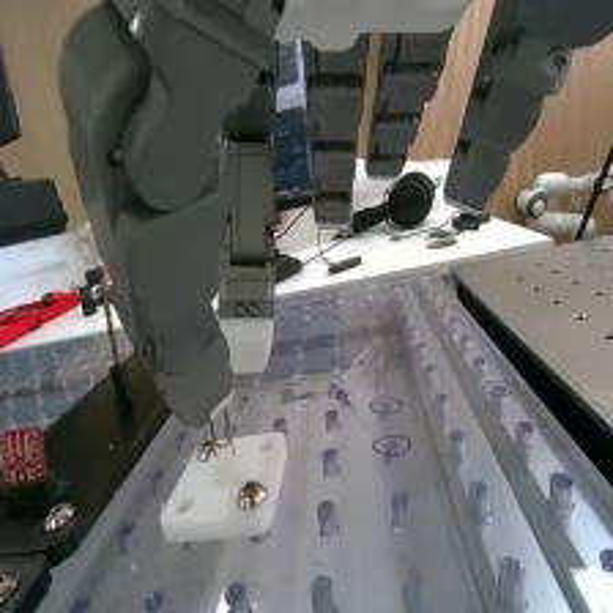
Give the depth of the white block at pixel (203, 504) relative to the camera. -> 12.9 cm
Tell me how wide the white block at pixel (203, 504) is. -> 3.9 cm
